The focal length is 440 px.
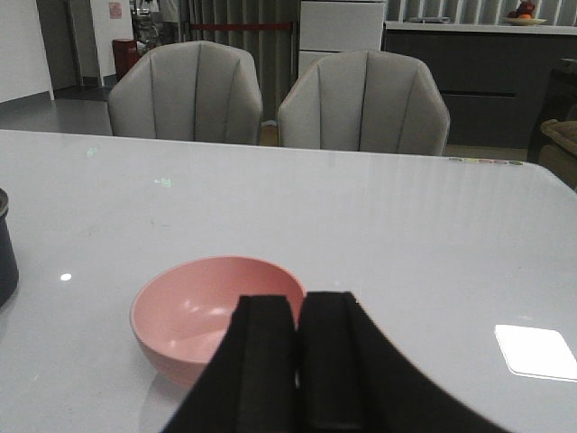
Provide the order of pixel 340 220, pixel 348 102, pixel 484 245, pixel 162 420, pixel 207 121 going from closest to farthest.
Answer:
1. pixel 162 420
2. pixel 484 245
3. pixel 340 220
4. pixel 348 102
5. pixel 207 121

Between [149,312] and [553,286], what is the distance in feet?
1.358

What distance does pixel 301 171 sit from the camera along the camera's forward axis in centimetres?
79.5

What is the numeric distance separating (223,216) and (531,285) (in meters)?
0.385

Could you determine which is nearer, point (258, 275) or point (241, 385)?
point (241, 385)

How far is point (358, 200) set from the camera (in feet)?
2.219

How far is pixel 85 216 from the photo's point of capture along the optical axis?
0.609 meters

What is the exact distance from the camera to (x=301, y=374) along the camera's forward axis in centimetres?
8.9

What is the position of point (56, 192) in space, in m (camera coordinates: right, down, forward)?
(-0.351, -0.020, 0.684)

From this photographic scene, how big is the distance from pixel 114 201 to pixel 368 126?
856 mm

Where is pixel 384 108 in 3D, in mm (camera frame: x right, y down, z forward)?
(285, -281, 1288)

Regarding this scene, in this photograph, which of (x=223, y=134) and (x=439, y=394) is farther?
(x=223, y=134)

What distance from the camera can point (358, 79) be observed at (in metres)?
1.313

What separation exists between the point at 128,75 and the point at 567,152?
1400mm

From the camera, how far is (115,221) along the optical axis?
596mm

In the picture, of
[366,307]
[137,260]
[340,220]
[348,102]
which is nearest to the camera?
[366,307]

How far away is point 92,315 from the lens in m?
0.416

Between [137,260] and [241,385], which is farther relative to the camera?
[137,260]

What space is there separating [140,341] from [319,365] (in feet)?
0.800

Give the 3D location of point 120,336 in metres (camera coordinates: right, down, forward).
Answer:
(-0.145, 0.114, 0.392)

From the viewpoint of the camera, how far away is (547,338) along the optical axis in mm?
402

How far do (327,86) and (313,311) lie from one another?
4.135 ft

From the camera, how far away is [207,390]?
0.258ft
